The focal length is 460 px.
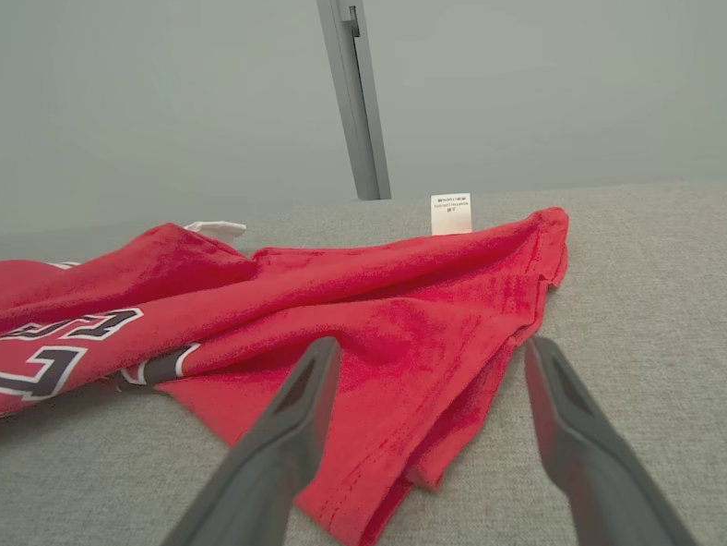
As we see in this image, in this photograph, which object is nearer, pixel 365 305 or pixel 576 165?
pixel 365 305

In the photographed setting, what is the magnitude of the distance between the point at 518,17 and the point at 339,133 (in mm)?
284

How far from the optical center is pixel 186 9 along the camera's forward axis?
650mm

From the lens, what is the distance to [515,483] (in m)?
0.143

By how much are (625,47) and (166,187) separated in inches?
27.65

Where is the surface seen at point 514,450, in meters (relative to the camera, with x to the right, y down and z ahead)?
(0.054, 0.064, 0.153)

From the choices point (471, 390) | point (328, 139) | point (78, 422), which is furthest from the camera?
point (328, 139)

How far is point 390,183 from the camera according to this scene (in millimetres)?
703

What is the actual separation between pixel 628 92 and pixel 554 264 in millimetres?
461

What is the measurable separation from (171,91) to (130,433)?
63.7 cm

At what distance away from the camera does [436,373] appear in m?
0.182

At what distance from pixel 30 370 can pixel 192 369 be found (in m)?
0.063

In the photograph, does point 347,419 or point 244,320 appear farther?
point 244,320

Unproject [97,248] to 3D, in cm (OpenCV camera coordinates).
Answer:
(-21.6, -1.9, 40.2)

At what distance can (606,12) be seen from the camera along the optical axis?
0.528m

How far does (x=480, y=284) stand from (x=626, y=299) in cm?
7.5

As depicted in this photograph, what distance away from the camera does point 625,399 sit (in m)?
0.164

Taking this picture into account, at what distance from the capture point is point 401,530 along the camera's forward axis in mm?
139

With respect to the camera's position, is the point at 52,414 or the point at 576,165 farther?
the point at 576,165

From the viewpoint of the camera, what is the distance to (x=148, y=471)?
0.584ft

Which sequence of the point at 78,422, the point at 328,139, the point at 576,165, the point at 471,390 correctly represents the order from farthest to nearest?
1. the point at 328,139
2. the point at 576,165
3. the point at 78,422
4. the point at 471,390

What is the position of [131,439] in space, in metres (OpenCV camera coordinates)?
(-0.095, 0.068, 0.193)

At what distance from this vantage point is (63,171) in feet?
2.685
